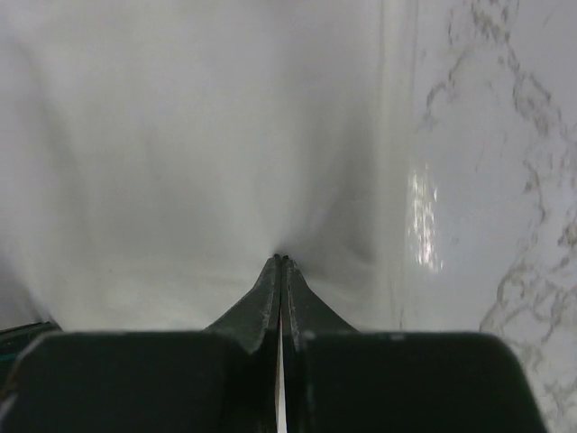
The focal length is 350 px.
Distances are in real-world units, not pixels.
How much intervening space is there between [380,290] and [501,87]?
0.09 m

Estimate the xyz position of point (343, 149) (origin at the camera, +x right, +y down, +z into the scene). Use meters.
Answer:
(0.022, -0.027, 0.138)

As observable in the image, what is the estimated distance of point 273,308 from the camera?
93 millimetres

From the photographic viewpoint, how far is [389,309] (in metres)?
0.15

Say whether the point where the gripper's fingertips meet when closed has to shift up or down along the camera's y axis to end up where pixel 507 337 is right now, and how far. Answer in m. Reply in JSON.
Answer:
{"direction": "down", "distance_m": 0.029}

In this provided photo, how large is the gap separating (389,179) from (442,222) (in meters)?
0.03

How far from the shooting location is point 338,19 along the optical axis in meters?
0.13

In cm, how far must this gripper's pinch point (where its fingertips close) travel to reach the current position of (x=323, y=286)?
2.0

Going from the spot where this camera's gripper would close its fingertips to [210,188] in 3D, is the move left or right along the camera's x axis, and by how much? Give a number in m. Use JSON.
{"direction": "left", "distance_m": 0.031}

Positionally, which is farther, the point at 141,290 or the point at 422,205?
the point at 141,290

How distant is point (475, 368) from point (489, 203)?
12.1 cm

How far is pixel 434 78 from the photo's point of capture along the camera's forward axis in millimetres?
129

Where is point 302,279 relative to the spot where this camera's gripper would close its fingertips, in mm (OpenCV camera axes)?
(7, 0, -32)

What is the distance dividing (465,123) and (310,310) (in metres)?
0.09

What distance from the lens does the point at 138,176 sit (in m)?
0.16

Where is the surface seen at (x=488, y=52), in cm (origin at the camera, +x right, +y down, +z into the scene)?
(7.1, -5.8, 12.4)

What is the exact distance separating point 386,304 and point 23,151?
180 mm

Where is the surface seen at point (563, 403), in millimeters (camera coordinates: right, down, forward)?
(116, 78, 147)

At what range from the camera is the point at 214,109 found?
0.14 m

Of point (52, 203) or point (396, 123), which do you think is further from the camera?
point (52, 203)

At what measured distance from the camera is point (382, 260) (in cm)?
14.5

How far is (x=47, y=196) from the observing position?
16.7cm

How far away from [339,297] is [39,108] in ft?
0.52

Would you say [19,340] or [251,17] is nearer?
[251,17]

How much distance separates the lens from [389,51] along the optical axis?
129 millimetres
